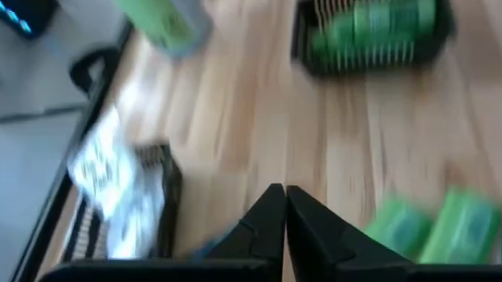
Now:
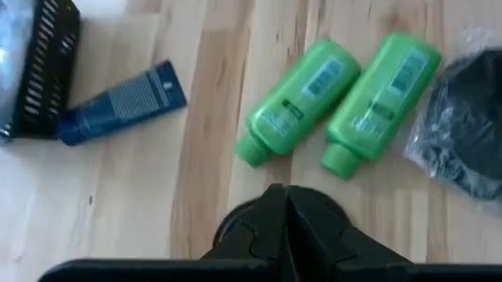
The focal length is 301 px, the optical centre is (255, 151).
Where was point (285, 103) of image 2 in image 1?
hidden
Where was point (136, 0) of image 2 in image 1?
[227, 159]
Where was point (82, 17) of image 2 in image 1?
[184, 174]
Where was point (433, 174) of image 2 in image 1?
out of view
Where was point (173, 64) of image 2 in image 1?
hidden
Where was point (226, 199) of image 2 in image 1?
out of view
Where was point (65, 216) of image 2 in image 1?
out of view
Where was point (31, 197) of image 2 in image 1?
out of view
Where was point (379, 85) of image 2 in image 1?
[452, 237]
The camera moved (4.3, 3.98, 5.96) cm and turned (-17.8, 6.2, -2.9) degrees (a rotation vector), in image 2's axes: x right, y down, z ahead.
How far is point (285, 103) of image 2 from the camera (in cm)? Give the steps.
In image 1: hidden, so can't triangulate
Depth by eye ≈ 20.1 cm
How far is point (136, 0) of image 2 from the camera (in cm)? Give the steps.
In image 1: (227, 159)
Lens distortion: small
Corrected for the turn = (227, 159) rotated by (17.8, -6.2, 2.9) degrees = (194, 60)
Disparity in y = 60 − 0 = 60 px
Pixels from centre = 60 − 151 = -91 px
Depth = (focal length × move down − pixels from centre × move ahead) / disparity = (301 × 3.98 − (-91) × 5.96) / 60 = (1197.98 − (-542.36)) / 60 = 1740.34 / 60 = 29.0 cm
